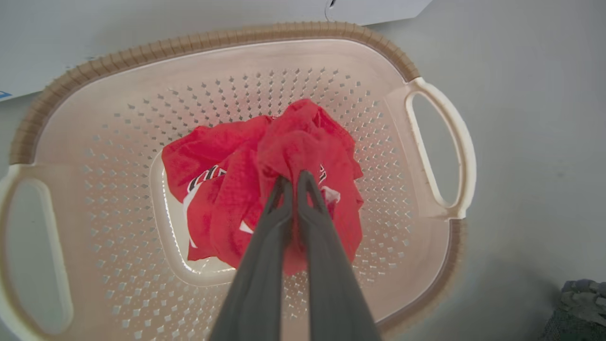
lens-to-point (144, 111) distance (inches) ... 8.2
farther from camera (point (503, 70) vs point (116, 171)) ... point (503, 70)
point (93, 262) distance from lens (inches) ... 6.7
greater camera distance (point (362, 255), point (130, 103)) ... point (362, 255)
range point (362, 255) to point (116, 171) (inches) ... 10.5
